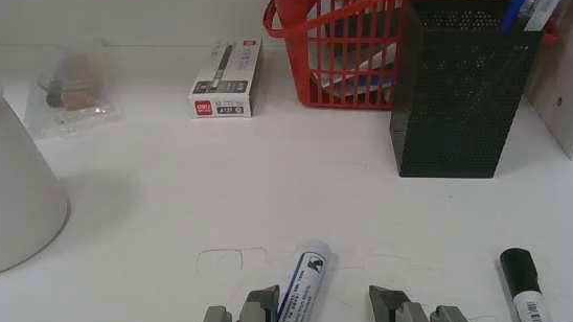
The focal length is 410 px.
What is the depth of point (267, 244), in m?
0.27
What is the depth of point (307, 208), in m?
0.29
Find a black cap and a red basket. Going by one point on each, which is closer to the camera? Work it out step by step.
Black cap: at (521, 273), depth ≈ 22.5 cm
Red basket: at (339, 1), depth ≈ 32.5 cm
Depths: 22.5 < 32.5
Closer to the camera: black cap
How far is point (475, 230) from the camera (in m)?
0.27
